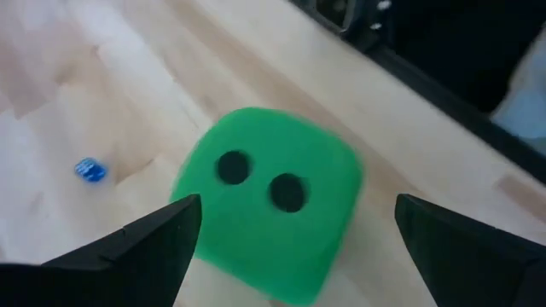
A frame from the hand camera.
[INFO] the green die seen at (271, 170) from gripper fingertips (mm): 20
